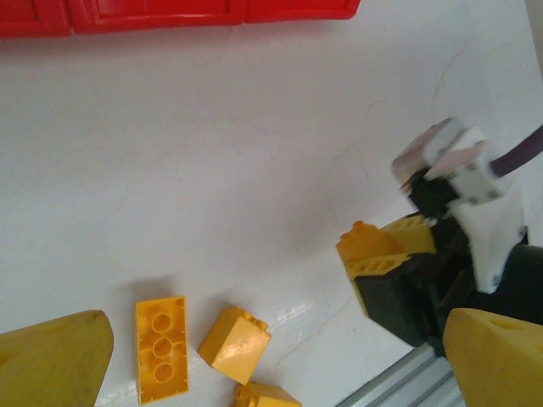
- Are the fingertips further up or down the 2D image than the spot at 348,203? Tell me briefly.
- In the 2D image, the fingertips appear further down.
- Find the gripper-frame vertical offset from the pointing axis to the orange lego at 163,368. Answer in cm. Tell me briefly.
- Go 11.7cm down.
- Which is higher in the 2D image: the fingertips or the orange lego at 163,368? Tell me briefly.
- In the 2D image, the fingertips appear higher than the orange lego at 163,368.
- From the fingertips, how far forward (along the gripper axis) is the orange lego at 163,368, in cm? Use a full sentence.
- Counting only the direction the gripper points, the orange lego at 163,368 is ahead of the jaw tips by 7.7cm.
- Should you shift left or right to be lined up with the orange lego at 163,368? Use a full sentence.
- Relative to the gripper, the orange lego at 163,368 is on the left.
